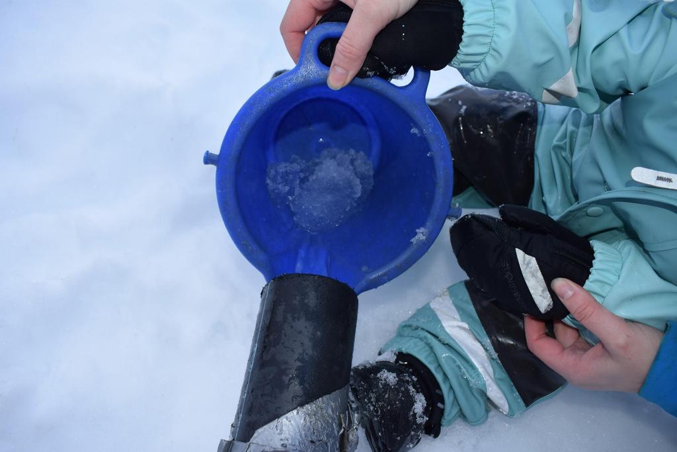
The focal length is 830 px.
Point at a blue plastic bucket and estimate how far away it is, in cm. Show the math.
Location: (334, 173)
Edge pixels: (204, 159), (450, 188)
Apparent span = sqrt((450 - 204)**2 + (188 - 159)**2) = 248 px
Real span ~ 21.5 cm
Distance = focal length * real span / apparent span = 830 * 21.5 / 248 = 72.0 cm
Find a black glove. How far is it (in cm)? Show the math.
Location: (521, 258)
Edge pixels: (449, 232), (585, 281)
Apparent span = sqrt((585 - 449)**2 + (281 - 232)**2) = 145 px
Real span ~ 11.6 cm
Distance = focal length * real span / apparent span = 830 * 11.6 / 145 = 66.4 cm
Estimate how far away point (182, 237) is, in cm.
80.1
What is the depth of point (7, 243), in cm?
76.3
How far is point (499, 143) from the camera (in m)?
0.767
